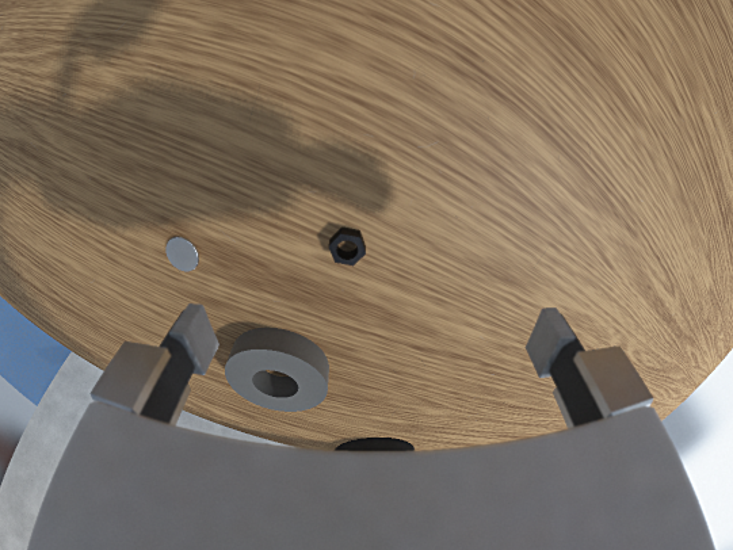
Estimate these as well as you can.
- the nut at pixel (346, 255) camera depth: 15.1 centimeters
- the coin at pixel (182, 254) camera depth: 15.0 centimeters
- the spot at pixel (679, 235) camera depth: 14.8 centimeters
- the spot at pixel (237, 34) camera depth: 9.3 centimeters
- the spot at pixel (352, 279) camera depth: 16.4 centimeters
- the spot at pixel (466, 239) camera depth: 15.1 centimeters
